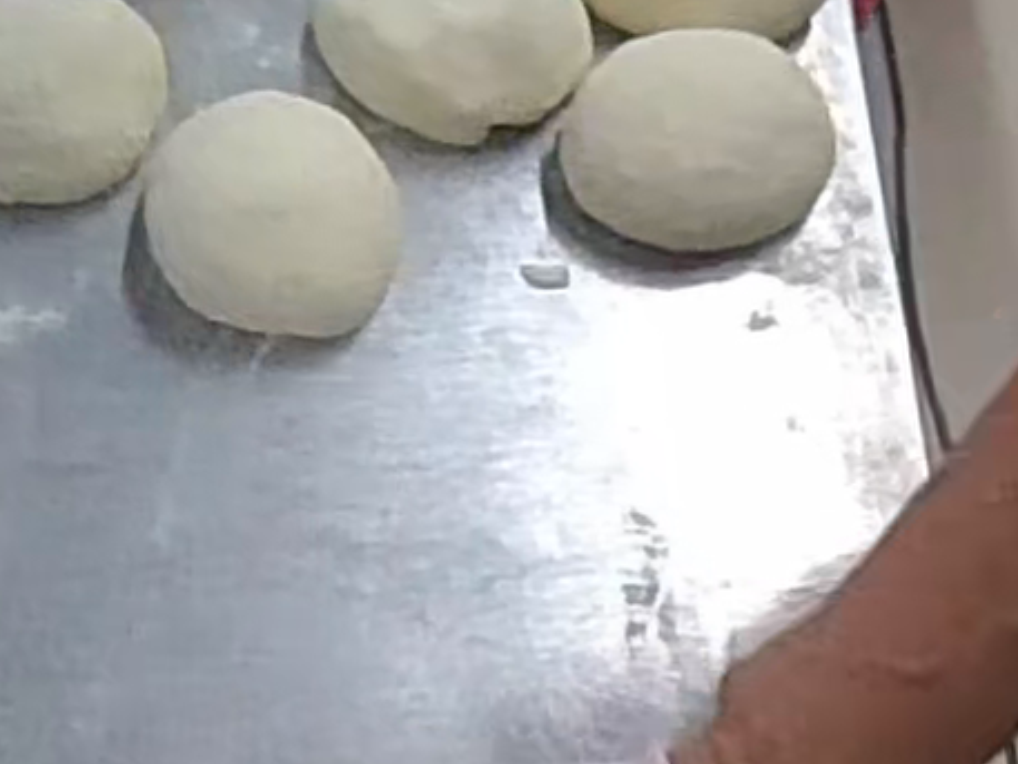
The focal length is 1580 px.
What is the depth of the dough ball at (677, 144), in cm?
59.0
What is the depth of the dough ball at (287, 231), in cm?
58.2
